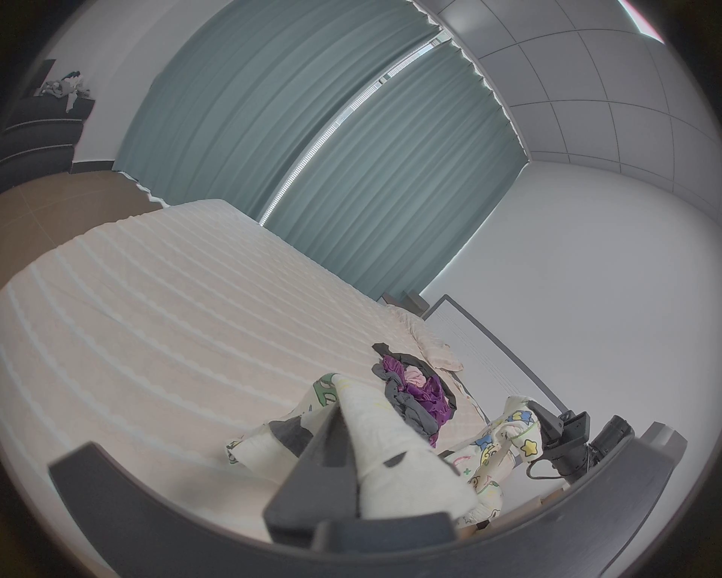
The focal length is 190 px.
Q1. what is distance of point <411, 403> to the camera
No need to be exact. Write numbers in words.
A1. fifty-five centimetres

Q2. Depth of point <280, 200> from the viewer? No need to be exact. Write numbers in words.
A2. one hundred thirty-nine centimetres

Q3. If you stretched a string from point <479, 204> straight to point <411, 403>, how long would it be? No need to be exact. Write numbers in words.
A3. two hundred eleven centimetres

Q4. Which is further into the scene, point <479, 204> or point <364, 109>?
A4. point <479, 204>

Q5. Does point <232, 342> appear closer to the camera than point <486, 215> in this picture?
A5. yep

Q6. Checking: how far is point <527, 358> from my camera right now? No need to be exact. Write numbers in words.
A6. one hundred three centimetres

Q7. How long would a straight line from point <527, 358> to point <280, 200> be? No need to be exact. Write numbers in words.
A7. two hundred fifteen centimetres

